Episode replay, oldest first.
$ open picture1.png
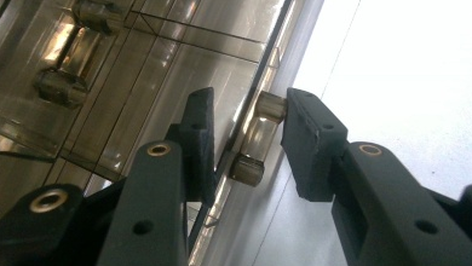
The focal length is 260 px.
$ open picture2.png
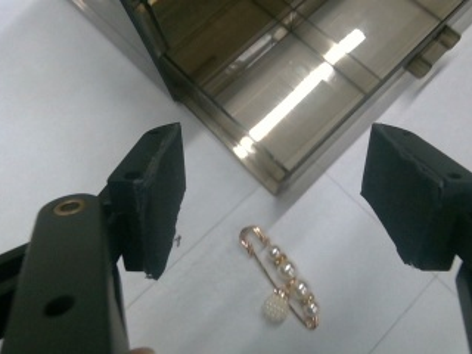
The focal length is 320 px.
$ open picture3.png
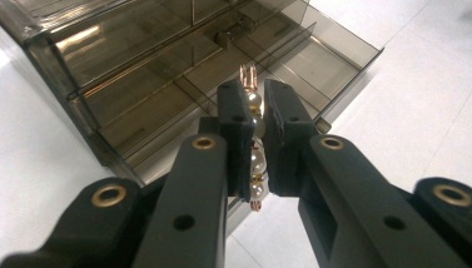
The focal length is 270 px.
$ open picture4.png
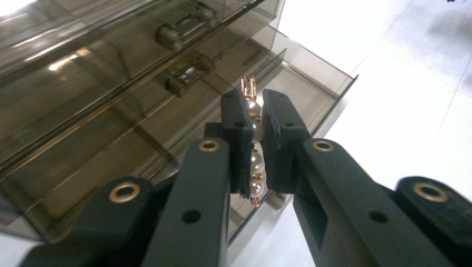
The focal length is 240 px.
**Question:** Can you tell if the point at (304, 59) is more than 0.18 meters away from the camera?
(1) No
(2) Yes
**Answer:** 2

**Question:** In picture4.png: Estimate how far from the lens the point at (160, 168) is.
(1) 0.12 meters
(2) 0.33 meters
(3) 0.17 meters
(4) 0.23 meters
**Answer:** 3

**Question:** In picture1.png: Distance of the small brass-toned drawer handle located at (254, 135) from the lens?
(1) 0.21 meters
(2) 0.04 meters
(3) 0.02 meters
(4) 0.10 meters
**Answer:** 4

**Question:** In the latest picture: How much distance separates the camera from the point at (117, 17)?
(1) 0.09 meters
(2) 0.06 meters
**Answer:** 1

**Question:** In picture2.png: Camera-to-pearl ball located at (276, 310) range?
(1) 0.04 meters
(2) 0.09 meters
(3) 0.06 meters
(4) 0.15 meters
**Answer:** 4

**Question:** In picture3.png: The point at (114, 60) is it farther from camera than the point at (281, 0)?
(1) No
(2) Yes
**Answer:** 1

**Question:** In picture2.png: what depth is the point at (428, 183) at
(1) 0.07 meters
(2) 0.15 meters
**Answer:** 1

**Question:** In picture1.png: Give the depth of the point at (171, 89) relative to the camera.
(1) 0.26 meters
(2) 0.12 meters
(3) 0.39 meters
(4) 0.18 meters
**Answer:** 2

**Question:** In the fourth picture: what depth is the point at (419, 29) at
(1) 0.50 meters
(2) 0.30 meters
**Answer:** 2

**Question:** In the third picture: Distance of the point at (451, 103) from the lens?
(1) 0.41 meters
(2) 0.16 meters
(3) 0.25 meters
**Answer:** 3

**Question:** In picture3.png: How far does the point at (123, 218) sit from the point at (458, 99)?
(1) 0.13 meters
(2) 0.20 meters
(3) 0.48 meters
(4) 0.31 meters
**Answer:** 4

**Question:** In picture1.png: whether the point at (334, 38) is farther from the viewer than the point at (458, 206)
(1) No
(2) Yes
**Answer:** 2

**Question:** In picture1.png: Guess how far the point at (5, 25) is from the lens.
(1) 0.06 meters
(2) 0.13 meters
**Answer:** 1

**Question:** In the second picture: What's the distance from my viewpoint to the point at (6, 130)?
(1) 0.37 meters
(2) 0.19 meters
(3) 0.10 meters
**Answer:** 2

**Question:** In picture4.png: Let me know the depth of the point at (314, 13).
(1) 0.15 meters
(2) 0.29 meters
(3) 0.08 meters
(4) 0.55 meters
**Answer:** 2

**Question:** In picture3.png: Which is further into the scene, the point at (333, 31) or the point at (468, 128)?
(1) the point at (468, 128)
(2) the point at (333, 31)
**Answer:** 2

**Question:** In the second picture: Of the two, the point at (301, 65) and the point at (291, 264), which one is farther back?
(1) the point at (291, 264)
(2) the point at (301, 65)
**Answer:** 2

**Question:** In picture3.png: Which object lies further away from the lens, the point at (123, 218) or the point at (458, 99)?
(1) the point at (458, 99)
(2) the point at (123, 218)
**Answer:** 1

